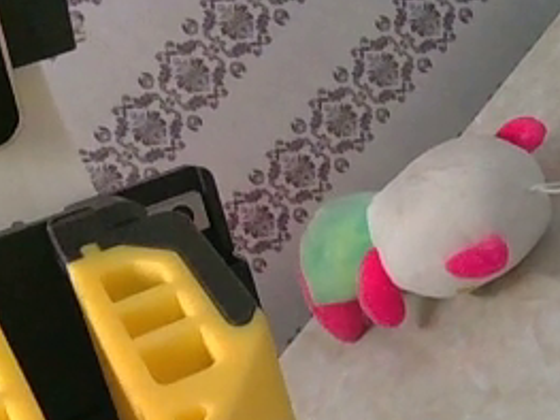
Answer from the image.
> Suppose the photo fades out column by column, beginning on the right. Is the plush toy gone before the middle of the picture?
yes
> Of the two sideways gaps around the plush toy, is the gap to the left border the larger one?
yes
